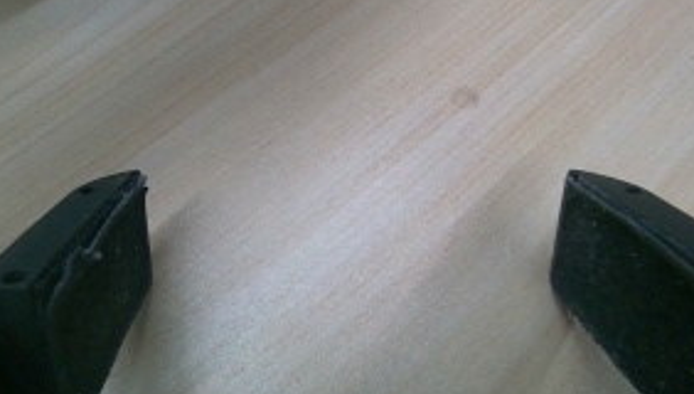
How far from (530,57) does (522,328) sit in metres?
0.066

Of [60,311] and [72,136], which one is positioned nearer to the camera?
[60,311]

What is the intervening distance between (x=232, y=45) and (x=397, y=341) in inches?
3.06

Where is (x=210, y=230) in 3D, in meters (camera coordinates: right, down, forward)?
(-0.028, 0.007, 0.106)

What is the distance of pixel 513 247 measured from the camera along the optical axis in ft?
0.363

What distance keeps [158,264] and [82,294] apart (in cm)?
3.6

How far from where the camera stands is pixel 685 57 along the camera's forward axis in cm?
13.6

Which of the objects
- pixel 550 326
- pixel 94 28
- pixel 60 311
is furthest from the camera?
pixel 94 28

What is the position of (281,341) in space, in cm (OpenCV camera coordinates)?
(-1.2, 2.6, 9.9)

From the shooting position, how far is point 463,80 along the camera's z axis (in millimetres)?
127

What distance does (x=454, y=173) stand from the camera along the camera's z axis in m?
0.116

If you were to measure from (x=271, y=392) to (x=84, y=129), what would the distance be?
0.227 feet

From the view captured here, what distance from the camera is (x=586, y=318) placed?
0.300ft

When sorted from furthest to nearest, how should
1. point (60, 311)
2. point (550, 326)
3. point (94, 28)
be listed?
1. point (94, 28)
2. point (550, 326)
3. point (60, 311)

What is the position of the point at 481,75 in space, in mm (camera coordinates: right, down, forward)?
(31, -29, 129)

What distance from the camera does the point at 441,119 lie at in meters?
0.122

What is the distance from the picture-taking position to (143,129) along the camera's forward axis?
0.376 ft

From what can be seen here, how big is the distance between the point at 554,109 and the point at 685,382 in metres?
0.074

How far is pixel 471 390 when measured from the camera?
9.8cm

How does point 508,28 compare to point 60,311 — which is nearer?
point 60,311

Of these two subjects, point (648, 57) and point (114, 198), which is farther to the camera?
point (648, 57)

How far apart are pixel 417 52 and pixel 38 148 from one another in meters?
0.090

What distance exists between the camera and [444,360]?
0.100 metres
